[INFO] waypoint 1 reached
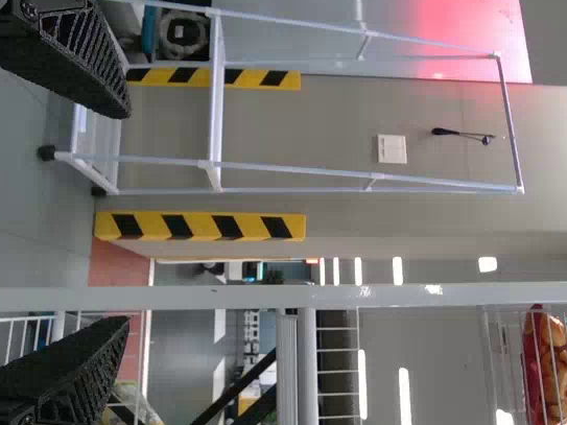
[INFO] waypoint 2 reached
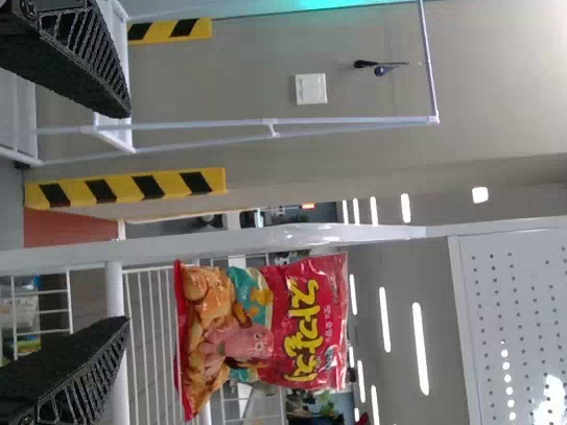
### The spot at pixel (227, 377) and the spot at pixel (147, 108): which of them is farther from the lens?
The farther one is the spot at pixel (147, 108).

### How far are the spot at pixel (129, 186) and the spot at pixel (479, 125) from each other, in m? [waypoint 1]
Around 1.45m.

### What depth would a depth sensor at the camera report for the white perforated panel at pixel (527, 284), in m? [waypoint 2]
The depth is 0.54m.

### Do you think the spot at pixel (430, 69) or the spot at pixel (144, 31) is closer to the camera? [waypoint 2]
I'd say the spot at pixel (430, 69).

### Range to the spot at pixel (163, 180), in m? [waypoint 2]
Depth: 1.59m.

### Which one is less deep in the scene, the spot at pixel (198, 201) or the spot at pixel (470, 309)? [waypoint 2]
Closer: the spot at pixel (470, 309)

